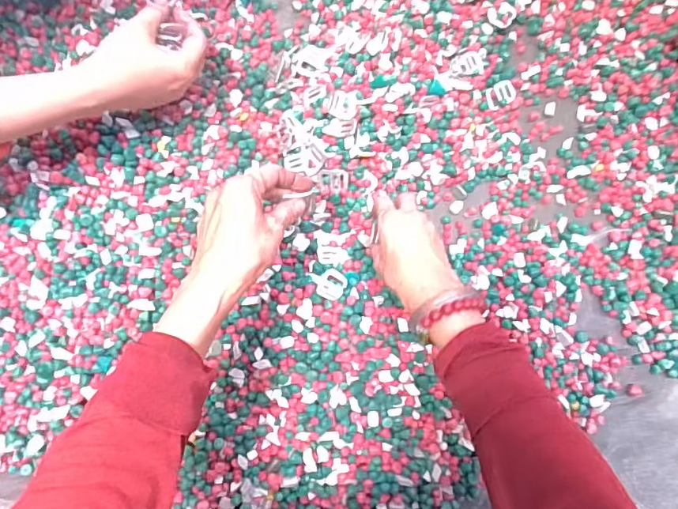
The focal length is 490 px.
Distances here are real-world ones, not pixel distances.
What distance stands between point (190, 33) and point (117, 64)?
83 millimetres

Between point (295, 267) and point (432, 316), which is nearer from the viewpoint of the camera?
point (432, 316)

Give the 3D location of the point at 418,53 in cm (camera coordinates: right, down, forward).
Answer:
(8.3, -21.1, 51.2)

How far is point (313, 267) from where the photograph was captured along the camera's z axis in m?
0.496

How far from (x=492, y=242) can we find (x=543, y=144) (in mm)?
127

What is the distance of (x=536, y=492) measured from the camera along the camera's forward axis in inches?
11.24

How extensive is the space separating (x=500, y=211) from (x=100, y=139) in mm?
415

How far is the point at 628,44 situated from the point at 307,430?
21.09 inches

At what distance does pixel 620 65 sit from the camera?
0.532 meters

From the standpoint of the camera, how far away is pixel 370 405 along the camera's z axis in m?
0.478

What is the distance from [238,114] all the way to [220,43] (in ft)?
0.273

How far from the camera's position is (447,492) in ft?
1.568

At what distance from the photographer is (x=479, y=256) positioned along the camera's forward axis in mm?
515

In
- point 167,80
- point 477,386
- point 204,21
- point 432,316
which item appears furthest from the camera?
point 204,21

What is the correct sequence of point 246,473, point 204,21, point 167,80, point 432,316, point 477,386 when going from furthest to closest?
point 204,21, point 246,473, point 167,80, point 432,316, point 477,386

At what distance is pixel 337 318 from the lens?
0.482 m

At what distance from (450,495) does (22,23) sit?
68.2 centimetres

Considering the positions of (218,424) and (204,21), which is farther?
(204,21)

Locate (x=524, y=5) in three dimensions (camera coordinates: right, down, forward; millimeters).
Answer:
(215, -288, 566)

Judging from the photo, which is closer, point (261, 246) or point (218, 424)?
point (261, 246)

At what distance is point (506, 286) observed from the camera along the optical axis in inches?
19.93

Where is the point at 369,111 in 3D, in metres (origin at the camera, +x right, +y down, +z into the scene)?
(0.031, -0.148, 0.504)

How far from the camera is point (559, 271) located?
0.508 m
